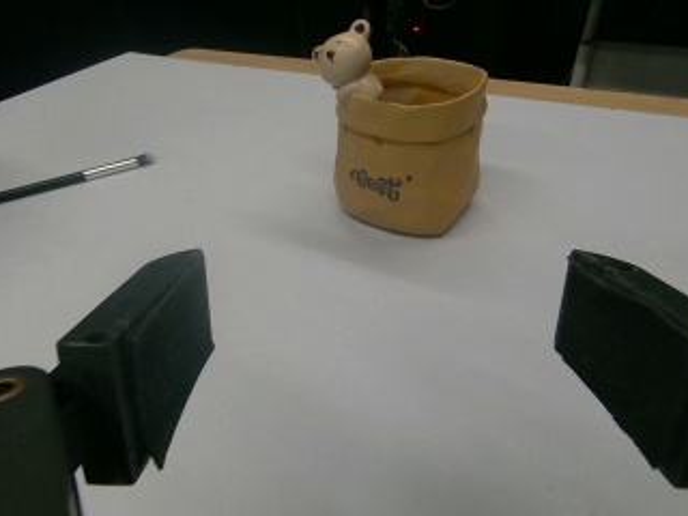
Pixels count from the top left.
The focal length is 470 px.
The estimated width of the cup is 2.9 inches.
The distance from the camera to the cup is 8.9 inches.
